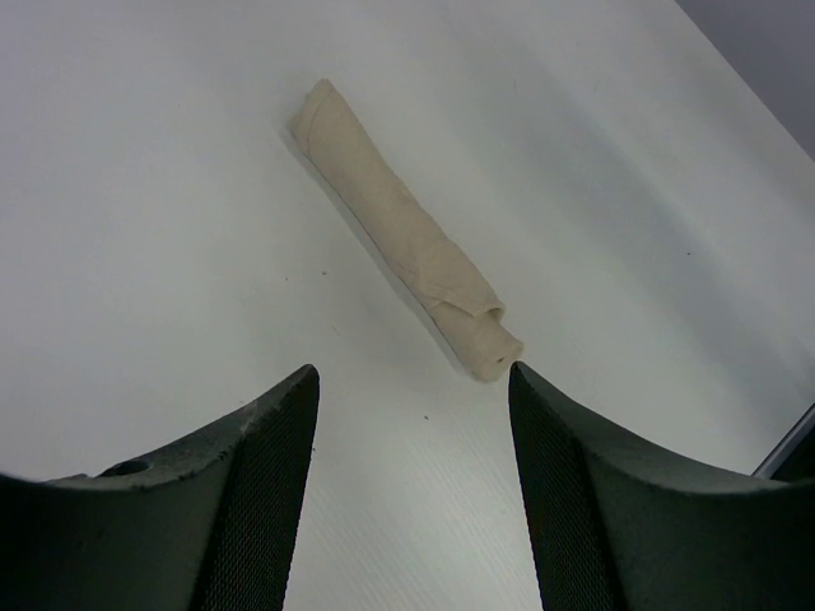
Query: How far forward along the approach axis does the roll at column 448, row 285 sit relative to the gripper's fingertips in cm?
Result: 17.5 cm
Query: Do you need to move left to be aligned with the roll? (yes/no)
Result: no
